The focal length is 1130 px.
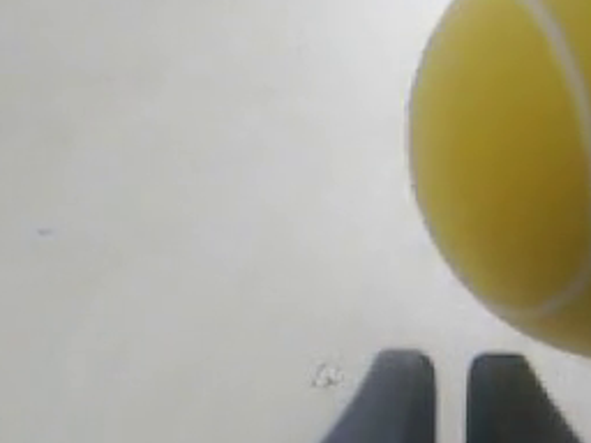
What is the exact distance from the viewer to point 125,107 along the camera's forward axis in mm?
506

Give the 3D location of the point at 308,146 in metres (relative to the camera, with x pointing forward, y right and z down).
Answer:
(0.484, 0.005, -0.032)

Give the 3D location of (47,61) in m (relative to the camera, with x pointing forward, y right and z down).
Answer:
(0.535, -0.110, -0.073)

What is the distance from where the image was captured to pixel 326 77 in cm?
53.1

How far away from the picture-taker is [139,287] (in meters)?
0.409

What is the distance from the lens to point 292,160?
1.556ft

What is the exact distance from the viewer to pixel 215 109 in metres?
0.506

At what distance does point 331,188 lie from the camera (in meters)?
0.460

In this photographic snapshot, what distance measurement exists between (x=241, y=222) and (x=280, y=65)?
0.125 m

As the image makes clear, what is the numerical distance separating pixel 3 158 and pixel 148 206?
0.215 ft

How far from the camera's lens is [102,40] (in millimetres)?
553

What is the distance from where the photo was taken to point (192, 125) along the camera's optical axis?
495mm

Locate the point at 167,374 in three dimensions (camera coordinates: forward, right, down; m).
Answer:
(0.375, -0.040, 0.049)

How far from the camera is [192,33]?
1.845 ft

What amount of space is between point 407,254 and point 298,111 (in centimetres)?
10.9
